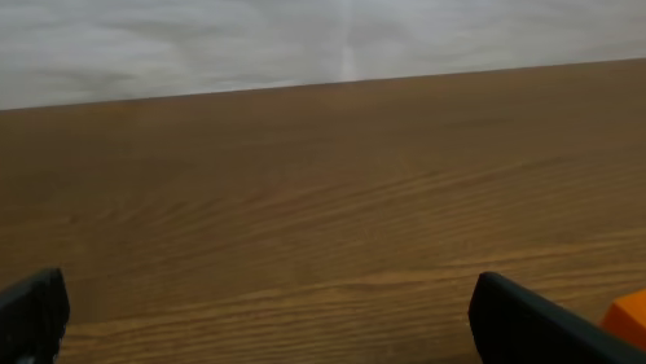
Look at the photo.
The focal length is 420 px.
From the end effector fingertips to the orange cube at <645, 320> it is 24 centimeters.
